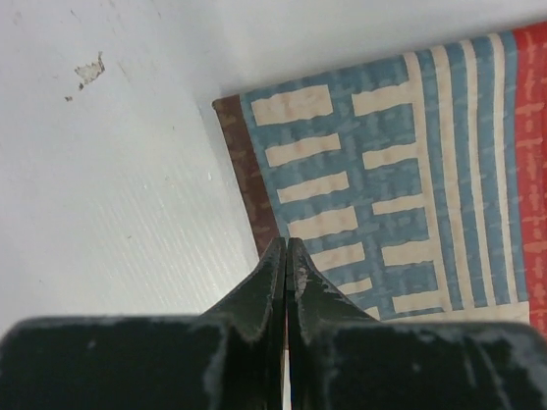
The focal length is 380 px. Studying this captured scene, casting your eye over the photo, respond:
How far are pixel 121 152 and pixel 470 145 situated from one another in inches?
6.22

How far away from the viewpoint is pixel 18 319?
0.226 m

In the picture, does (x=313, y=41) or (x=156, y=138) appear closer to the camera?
(x=313, y=41)

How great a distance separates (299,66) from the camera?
6.30 inches

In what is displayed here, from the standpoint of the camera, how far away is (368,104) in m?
0.155

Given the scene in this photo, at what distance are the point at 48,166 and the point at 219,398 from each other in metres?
0.192

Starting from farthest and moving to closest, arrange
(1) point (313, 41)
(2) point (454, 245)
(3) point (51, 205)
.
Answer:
(3) point (51, 205)
(2) point (454, 245)
(1) point (313, 41)

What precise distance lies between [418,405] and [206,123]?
0.159 m

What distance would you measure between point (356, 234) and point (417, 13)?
0.322 ft

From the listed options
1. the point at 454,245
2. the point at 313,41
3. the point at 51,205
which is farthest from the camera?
the point at 51,205

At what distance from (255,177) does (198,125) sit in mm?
35

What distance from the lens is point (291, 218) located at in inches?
7.04

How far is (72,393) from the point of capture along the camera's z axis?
0.103 ft

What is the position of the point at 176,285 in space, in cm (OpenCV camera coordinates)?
(-5.1, 4.2, 20.5)

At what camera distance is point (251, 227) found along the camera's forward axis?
7.20 inches

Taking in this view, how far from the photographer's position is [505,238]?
0.565 ft

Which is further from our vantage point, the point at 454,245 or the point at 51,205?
the point at 51,205

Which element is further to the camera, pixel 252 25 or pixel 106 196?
pixel 106 196

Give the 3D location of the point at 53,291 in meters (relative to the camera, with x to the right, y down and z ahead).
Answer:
(-0.121, 0.048, 0.216)

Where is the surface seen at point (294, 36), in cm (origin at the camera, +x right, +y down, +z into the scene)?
(0.9, -7.0, 15.6)

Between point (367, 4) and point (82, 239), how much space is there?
0.579ft

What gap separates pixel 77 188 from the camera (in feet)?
0.632

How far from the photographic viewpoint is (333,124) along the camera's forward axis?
0.160 meters
